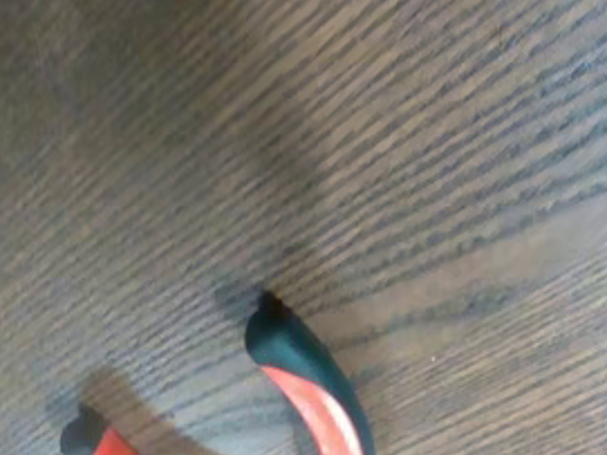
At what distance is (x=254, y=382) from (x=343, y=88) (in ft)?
0.239

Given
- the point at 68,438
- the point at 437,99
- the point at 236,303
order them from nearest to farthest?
1. the point at 437,99
2. the point at 236,303
3. the point at 68,438

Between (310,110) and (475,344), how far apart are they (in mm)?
62

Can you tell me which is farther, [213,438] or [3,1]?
[213,438]

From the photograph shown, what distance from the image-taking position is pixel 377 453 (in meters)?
0.175

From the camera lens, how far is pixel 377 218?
5.87 inches

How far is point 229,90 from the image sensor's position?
141 millimetres

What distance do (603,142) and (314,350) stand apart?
0.227ft

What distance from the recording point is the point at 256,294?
6.30 inches

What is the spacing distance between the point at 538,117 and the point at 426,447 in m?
0.081

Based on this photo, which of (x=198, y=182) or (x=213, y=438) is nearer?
(x=198, y=182)

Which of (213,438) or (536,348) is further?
(213,438)

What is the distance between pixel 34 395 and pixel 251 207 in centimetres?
8.1

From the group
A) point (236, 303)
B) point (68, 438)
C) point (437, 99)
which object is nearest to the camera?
point (437, 99)

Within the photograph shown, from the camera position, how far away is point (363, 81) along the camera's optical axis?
138 mm

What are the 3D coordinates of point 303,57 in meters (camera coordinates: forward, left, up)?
(0.137, 0.000, 0.032)

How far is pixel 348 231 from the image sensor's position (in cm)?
15.1

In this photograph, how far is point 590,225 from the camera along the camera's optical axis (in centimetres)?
14.5

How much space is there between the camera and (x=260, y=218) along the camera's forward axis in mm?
152

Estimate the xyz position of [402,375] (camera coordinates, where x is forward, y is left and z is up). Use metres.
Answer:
(0.164, -0.022, -0.033)

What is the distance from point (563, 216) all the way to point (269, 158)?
0.190ft

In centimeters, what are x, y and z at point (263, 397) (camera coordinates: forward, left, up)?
(17.2, 1.0, -4.1)

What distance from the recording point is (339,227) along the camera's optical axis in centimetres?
15.1
